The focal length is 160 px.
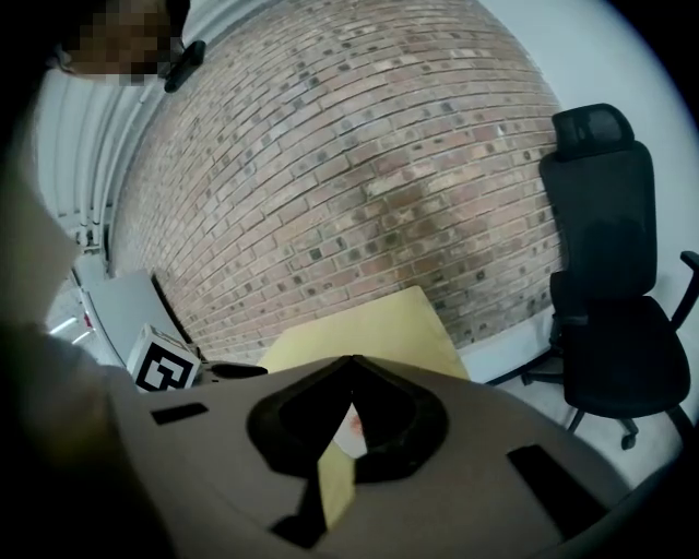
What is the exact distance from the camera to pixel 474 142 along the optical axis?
1.262ft

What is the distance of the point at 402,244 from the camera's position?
21.01 inches

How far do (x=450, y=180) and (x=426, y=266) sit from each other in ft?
0.987

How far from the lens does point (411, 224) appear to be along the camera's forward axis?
0.510 m

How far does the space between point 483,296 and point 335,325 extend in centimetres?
57.9

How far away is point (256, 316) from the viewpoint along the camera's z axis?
2.395 ft

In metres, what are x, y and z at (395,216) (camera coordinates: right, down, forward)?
(0.141, -0.184, 0.509)

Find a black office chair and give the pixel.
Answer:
(606, 273)

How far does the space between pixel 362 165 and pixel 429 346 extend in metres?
0.535

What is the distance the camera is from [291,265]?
0.617m

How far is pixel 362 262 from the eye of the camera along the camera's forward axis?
1.883 feet

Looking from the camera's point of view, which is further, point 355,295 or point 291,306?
point 291,306

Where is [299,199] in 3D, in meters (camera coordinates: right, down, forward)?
(-0.183, -0.258, 0.530)

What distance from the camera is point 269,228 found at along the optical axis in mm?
578

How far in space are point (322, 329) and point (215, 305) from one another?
2.260 ft

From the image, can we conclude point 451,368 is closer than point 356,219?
Yes

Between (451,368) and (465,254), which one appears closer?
(451,368)

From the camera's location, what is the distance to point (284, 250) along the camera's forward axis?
60.0 cm
